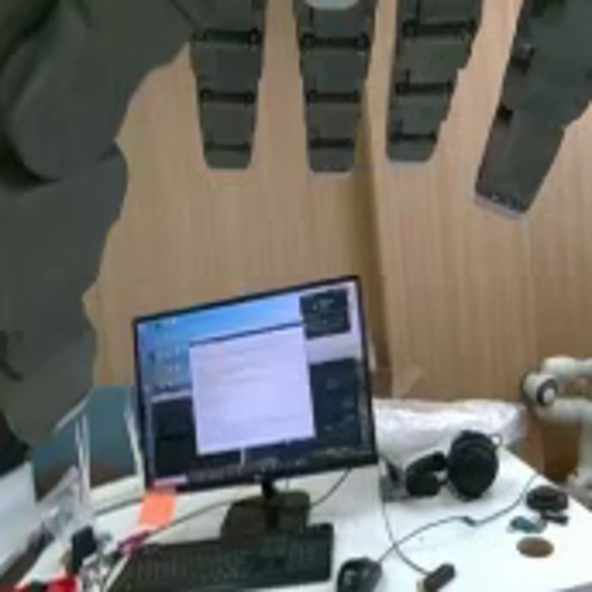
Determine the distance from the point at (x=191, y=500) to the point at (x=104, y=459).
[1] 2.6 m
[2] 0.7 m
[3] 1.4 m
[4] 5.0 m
[3]
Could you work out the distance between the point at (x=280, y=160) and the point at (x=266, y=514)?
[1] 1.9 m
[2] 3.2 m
[1]
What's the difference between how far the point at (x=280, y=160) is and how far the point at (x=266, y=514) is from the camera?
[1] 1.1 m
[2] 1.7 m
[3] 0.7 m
[2]
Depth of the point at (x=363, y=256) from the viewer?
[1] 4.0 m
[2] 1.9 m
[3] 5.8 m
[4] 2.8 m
[4]
